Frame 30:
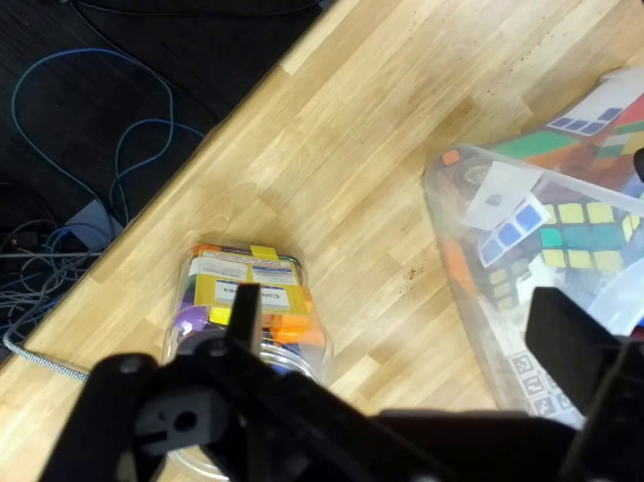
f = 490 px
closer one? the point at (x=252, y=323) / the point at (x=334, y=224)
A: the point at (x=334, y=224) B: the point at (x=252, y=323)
B
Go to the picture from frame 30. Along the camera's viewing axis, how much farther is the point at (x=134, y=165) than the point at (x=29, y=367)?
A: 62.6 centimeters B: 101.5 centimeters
A
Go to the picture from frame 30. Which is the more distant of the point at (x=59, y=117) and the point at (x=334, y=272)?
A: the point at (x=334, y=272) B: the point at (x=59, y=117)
B
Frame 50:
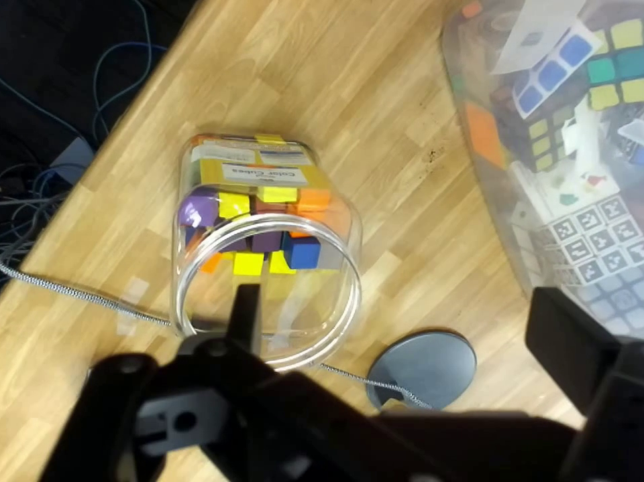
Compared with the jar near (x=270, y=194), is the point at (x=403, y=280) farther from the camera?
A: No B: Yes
B
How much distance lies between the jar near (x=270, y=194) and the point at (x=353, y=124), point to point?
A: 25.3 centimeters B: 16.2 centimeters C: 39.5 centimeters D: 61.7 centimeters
B
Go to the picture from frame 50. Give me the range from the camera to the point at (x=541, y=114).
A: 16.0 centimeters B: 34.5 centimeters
B
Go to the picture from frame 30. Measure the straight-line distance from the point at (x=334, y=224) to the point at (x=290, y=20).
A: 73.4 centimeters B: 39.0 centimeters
A
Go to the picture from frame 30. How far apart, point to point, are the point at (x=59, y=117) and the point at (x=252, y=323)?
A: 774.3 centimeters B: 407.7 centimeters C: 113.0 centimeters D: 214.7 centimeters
C
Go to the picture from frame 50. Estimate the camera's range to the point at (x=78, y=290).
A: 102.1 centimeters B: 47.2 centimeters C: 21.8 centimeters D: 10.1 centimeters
B
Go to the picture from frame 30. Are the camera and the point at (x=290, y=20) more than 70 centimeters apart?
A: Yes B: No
A
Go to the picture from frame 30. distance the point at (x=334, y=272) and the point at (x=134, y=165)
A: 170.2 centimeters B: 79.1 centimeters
B
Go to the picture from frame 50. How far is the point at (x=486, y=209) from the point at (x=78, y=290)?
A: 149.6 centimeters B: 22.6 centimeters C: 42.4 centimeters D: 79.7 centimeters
C
